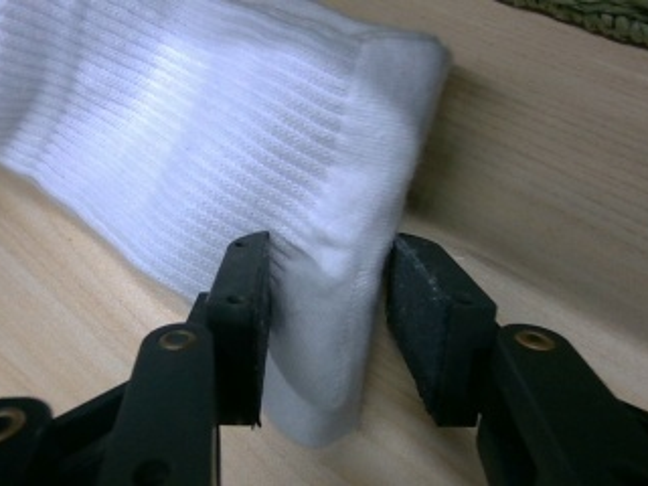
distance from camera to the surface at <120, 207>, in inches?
4.8 in.
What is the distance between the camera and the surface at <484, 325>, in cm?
That's 6.9 cm.
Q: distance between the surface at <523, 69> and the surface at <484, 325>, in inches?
I'd say 3.0 in.
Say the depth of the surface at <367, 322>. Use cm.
Around 9.5 cm.
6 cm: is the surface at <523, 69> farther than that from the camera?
Yes
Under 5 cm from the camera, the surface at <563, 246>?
No
